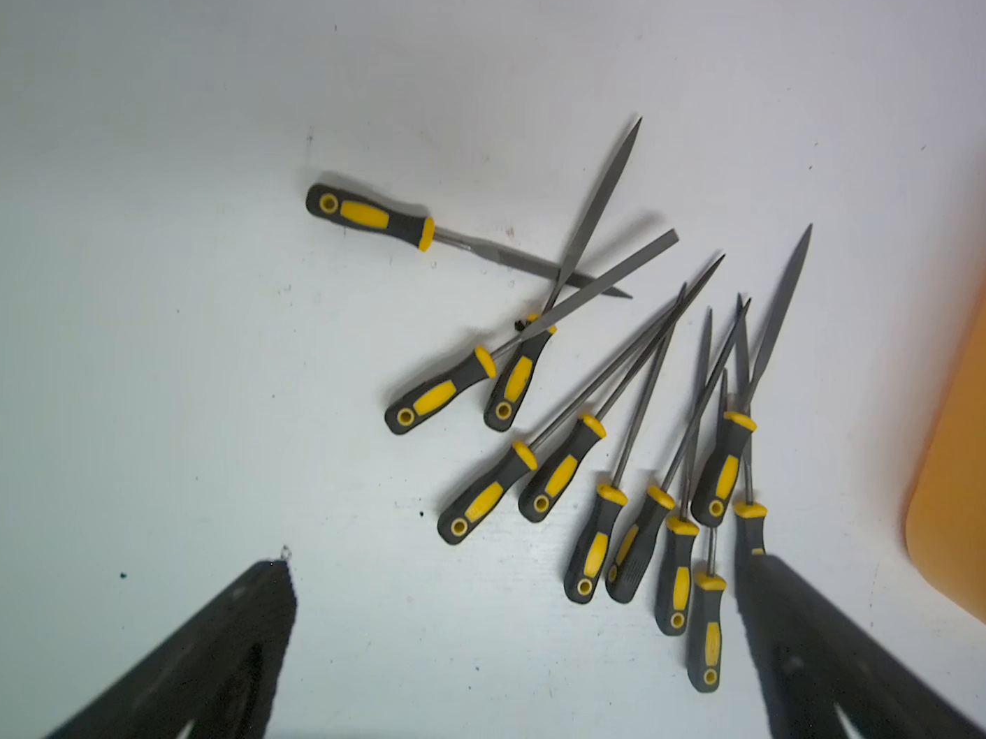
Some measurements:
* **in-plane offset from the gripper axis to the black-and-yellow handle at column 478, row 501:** left 0.021 m; down 0.103 m
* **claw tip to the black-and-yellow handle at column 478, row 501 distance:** 0.155 m
